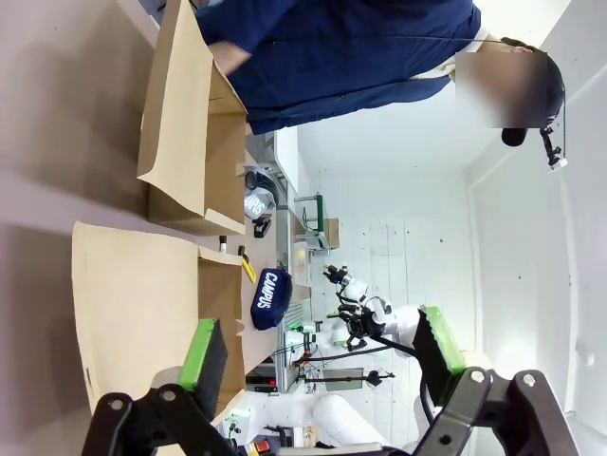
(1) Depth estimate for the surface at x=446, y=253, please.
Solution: 3605 millimetres
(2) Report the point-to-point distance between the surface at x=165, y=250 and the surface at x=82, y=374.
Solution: 163 millimetres
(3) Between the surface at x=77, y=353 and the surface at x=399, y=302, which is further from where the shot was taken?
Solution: the surface at x=399, y=302
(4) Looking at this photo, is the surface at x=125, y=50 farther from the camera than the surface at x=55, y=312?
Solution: yes
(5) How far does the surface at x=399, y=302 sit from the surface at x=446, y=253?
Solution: 760 millimetres
